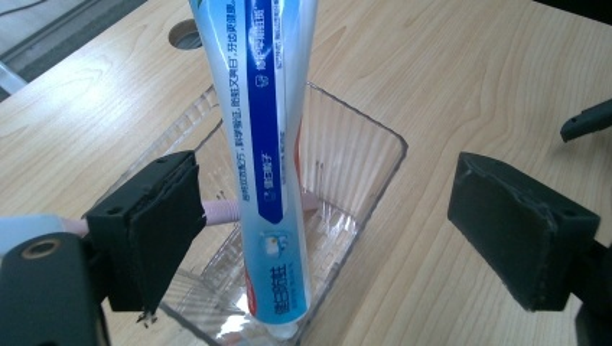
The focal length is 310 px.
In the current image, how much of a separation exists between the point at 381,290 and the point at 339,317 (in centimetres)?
3.3

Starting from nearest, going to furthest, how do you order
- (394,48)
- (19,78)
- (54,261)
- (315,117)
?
(54,261), (315,117), (394,48), (19,78)

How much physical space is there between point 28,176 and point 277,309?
249 millimetres

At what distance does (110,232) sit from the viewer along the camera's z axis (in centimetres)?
6.6

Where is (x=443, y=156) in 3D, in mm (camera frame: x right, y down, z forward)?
(113, -14, 256)

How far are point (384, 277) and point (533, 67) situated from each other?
256 millimetres

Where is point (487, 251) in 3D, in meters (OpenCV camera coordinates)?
(0.050, 0.022, 0.086)

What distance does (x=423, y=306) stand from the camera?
0.204 metres

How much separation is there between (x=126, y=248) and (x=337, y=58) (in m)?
0.283

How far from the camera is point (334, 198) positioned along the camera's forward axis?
0.227m

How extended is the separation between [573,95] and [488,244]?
0.293 meters

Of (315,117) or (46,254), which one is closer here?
(46,254)

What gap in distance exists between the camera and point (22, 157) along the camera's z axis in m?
0.265

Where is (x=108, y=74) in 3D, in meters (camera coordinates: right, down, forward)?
(-0.195, -0.098, 0.307)

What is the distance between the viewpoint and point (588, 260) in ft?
0.215

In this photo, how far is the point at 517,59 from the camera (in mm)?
305

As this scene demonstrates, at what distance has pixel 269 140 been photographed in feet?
0.377

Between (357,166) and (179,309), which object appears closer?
(179,309)

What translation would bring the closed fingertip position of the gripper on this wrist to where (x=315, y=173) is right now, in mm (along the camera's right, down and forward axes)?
(-4, -2, 101)

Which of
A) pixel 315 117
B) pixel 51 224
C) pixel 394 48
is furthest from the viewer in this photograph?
pixel 394 48

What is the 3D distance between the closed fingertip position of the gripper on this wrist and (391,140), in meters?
0.045

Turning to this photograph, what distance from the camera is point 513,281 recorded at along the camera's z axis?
3.02 inches

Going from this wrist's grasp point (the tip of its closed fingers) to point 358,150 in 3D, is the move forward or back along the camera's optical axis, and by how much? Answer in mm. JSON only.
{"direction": "forward", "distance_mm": 52}

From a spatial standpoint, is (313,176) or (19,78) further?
(19,78)

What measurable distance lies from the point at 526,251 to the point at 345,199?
0.149 meters

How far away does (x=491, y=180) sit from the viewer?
83 millimetres

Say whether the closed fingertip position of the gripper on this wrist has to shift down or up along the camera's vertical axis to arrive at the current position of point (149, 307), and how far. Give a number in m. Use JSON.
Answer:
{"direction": "down", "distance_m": 0.030}
